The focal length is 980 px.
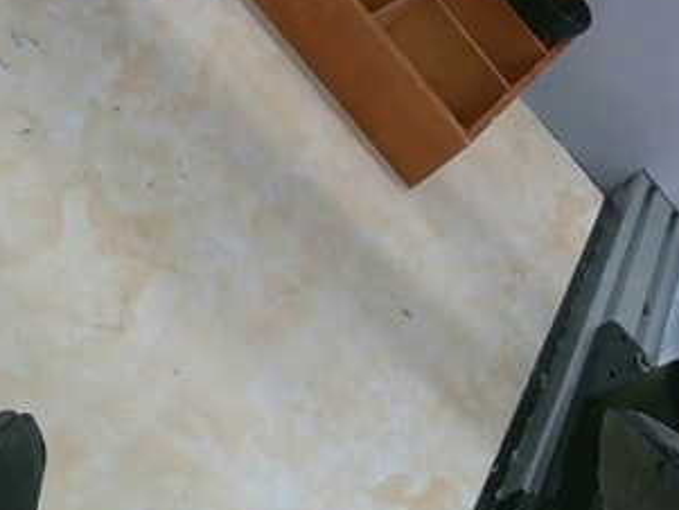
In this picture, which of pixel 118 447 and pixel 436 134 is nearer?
pixel 118 447

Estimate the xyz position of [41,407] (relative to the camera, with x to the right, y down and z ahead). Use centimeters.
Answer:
(-11.0, 5.6, 35.3)

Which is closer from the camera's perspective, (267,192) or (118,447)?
(118,447)

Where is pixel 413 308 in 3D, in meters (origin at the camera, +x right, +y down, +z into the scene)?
(0.040, 0.029, 0.529)

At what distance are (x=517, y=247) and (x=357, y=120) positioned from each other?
0.14 meters

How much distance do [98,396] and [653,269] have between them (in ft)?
1.62

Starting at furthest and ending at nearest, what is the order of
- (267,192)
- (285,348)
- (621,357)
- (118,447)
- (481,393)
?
1. (621,357)
2. (481,393)
3. (267,192)
4. (285,348)
5. (118,447)

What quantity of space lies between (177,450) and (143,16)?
0.770 ft

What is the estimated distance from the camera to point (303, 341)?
1.509 feet

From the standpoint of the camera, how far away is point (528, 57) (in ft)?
2.25

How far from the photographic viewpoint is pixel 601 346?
2.030 ft

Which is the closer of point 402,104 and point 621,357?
point 402,104

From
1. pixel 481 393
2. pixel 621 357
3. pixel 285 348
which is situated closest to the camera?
pixel 285 348

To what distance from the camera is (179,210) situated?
450mm

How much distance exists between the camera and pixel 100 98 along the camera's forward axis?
453mm

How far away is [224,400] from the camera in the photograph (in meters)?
0.41

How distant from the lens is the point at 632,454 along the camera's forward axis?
0.13 metres

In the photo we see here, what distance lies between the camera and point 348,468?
1.438 ft

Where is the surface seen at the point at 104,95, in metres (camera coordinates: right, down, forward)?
(-0.109, -0.073, 0.455)

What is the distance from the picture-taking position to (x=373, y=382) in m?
0.48

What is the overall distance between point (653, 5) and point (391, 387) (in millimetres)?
424

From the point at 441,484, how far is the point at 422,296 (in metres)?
0.11

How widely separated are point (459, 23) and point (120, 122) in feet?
0.84
